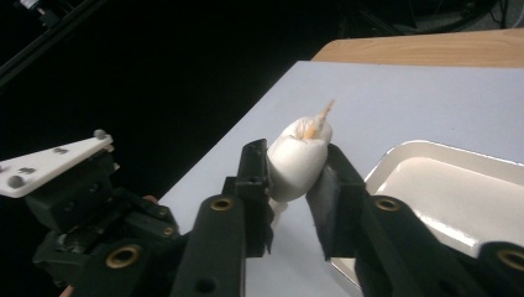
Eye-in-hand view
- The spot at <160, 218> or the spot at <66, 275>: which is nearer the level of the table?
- the spot at <160, 218>
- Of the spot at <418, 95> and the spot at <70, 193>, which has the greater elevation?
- the spot at <70, 193>
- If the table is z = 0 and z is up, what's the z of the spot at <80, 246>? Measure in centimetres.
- 17.2 centimetres
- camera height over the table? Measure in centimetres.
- 24.3 centimetres
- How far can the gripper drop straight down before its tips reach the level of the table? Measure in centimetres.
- 17.2 centimetres
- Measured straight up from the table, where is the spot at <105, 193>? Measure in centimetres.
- 17.7 centimetres
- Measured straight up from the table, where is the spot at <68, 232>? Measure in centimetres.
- 18.0 centimetres
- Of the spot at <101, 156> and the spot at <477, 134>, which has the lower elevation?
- the spot at <477, 134>
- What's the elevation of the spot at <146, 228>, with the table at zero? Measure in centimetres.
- 15.0 centimetres
